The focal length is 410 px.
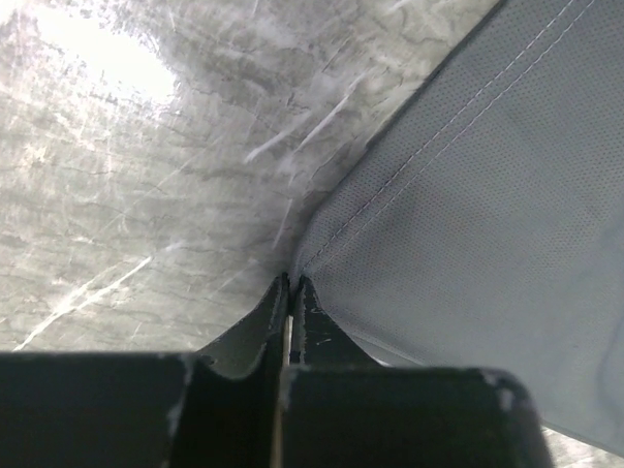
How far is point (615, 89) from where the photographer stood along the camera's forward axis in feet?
0.41

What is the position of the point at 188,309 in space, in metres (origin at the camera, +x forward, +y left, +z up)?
(0.153, 0.047, -0.029)

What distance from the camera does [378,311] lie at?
167 mm

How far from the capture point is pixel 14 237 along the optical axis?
0.12 m

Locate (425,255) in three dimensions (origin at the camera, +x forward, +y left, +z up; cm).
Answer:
(15.3, -4.3, -0.8)

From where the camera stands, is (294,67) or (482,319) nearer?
(294,67)

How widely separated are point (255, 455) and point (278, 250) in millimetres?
83

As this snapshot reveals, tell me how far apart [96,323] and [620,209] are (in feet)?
0.67

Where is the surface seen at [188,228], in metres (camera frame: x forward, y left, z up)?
(0.132, 0.040, 0.002)

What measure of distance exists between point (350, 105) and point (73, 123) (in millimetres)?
76

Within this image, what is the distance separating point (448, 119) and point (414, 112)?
12 millimetres

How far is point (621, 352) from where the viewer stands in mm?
212

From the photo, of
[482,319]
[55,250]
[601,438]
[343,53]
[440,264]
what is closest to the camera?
[343,53]

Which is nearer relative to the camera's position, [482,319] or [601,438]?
[482,319]

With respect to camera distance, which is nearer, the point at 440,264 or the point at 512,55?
the point at 512,55

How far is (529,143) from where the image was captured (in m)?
0.13

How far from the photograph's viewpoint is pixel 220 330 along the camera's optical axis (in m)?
0.16

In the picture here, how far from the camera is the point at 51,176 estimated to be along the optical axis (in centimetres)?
11.5

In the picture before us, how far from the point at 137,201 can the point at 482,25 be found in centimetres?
11.1

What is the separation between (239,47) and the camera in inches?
4.06

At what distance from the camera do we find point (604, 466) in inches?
12.09

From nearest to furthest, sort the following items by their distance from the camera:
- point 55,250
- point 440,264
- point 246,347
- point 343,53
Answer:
point 246,347
point 343,53
point 55,250
point 440,264

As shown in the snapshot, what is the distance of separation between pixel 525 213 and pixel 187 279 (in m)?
0.12
